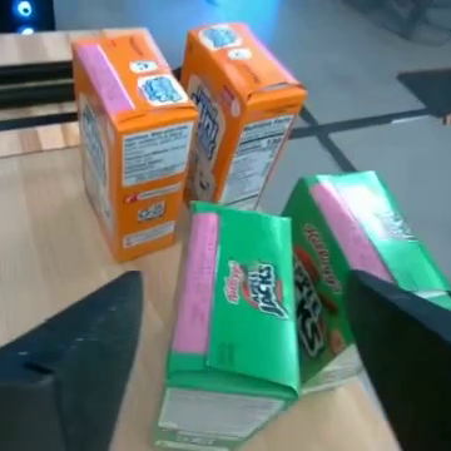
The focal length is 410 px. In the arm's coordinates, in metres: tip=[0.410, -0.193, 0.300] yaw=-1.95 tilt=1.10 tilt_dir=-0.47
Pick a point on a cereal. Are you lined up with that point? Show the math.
Cereal: at (237, 318)
Where the gripper would land if it went straight down: (235, 338)
Offset right in the picture ≈ 0.001 m
Offset up in the picture ≈ 0.007 m
Picture right, in the arm's axes = (cos(yaw), sin(yaw)) = (cos(-1.95), sin(-1.95)) = (-0.370, -0.929)
Picture up, in the arm's axes = (-sin(yaw), cos(yaw)) = (0.929, -0.370)
Move = offset right * picture right + offset up * picture up = 0.001 * (-0.370, -0.929) + 0.007 * (0.929, -0.370) = (0.006, -0.004) m
Goal = tip + move = (0.410, -0.193) + (0.006, -0.004) = (0.416, -0.197) m
Distance to move = sqrt(0.006^2 + (-0.004)^2) = 0.007 m
Lined up (within 0.02 m)? 0.007 < 0.02, so yes
